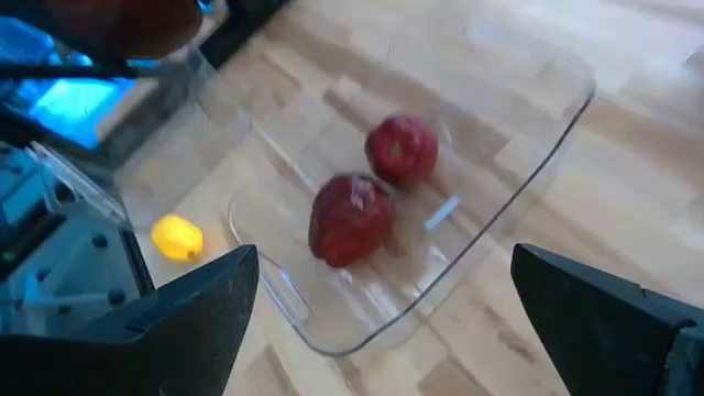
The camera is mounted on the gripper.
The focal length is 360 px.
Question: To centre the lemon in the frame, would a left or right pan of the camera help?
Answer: Left

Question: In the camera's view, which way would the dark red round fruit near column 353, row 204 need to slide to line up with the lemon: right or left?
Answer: Left

